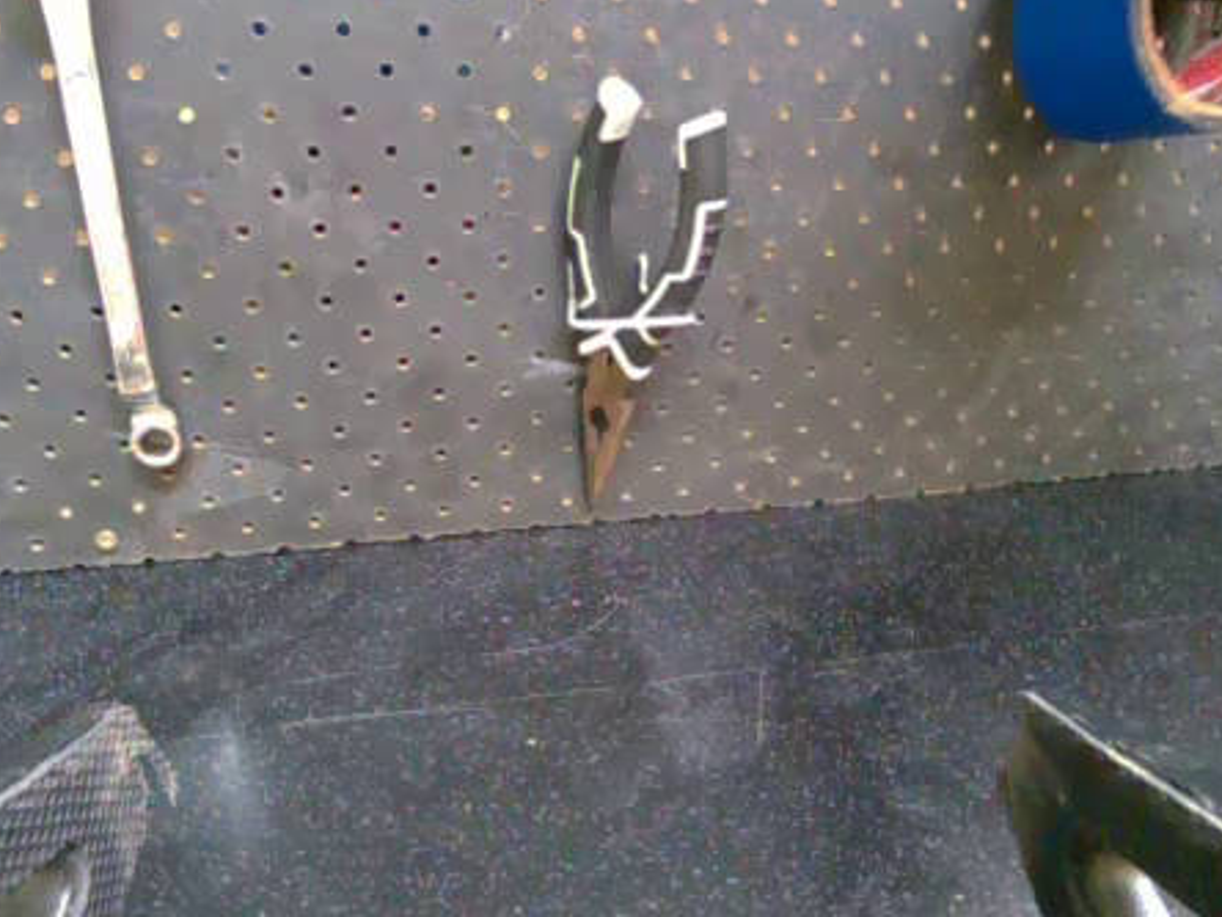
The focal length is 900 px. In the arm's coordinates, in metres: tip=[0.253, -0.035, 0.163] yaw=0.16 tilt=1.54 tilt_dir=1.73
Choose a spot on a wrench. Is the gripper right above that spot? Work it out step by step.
Wrench: pixel (100, 202)
Spot straight below the gripper: below the picture
Offset right in the picture ≈ -0.159 m
Offset up in the picture ≈ 0.207 m
Picture right, in the arm's axes = (cos(yaw), sin(yaw)) = (cos(0.16), sin(0.16)) = (0.987, 0.159)
Picture up, in the arm's axes = (-sin(yaw), cos(yaw)) = (-0.159, 0.987)
Move = offset right × picture right + offset up × picture up = -0.159 × (0.987, 0.159) + 0.207 × (-0.159, 0.987) = (-0.190, 0.179) m
New position = tip + move = (0.253, -0.035) + (-0.190, 0.179) = (0.063, 0.144) m
Distance to move = √((-0.190)² + 0.179²) = 0.261 m
Lined up (within 0.02 m)? 0.261 ≥ 0.02, so no
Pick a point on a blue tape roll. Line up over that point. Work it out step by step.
Blue tape roll: pixel (1138, 50)
Spot straight below the gripper: below the picture
Offset right in the picture ≈ 0.172 m
Offset up in the picture ≈ 0.256 m
Picture right, in the arm's axes = (cos(yaw), sin(yaw)) = (cos(0.16), sin(0.16)) = (0.987, 0.159)
Picture up, in the arm's axes = (-sin(yaw), cos(yaw)) = (-0.159, 0.987)
Move = offset right × picture right + offset up × picture up = 0.172 × (0.987, 0.159) + 0.256 × (-0.159, 0.987) = (0.129, 0.280) m
New position = tip + move = (0.253, -0.035) + (0.129, 0.280) = (0.382, 0.245) m
Distance to move = √(0.129² + 0.280²) = 0.308 m
Lined up before moving (within 0.02 m)? 0.308 ≥ 0.02, so no
